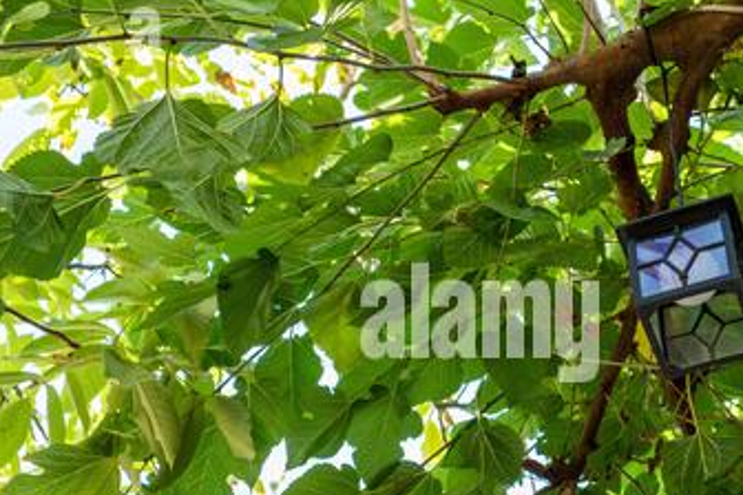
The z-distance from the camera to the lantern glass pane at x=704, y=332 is 2.54 m.
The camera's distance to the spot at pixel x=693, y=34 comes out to 2.73 m.
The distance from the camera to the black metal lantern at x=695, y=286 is 2.44 m.
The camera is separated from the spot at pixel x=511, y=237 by 2.64 m.
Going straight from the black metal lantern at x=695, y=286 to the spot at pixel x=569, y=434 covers 0.65 m.
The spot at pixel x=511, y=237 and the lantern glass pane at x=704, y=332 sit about 0.29 m from each other.
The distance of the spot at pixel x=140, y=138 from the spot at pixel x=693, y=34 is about 0.81 m.
